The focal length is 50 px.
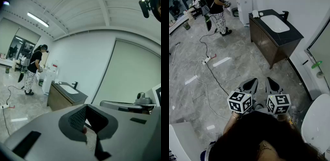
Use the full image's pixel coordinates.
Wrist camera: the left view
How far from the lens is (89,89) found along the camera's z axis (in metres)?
1.10

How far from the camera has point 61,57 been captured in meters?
1.86

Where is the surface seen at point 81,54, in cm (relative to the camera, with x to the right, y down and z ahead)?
(2.7, -78.6, 136.2)

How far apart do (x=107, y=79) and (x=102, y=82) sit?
0.493 ft

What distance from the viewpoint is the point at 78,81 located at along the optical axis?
128.5 cm

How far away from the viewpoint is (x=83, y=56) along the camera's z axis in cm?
132.2

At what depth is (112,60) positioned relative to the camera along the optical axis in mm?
1058

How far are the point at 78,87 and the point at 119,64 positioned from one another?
120.0cm

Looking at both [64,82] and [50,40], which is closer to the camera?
[64,82]

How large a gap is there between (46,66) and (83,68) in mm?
2386

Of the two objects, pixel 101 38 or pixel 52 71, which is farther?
pixel 52 71

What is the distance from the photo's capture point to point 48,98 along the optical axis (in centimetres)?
113.4

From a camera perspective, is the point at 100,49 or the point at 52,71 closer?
the point at 100,49

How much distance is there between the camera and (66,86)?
1.25 m

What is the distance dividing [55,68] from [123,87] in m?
2.14

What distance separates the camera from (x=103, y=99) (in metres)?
1.06

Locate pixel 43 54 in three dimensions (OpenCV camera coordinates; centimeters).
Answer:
(-239.4, -164.2, 264.2)
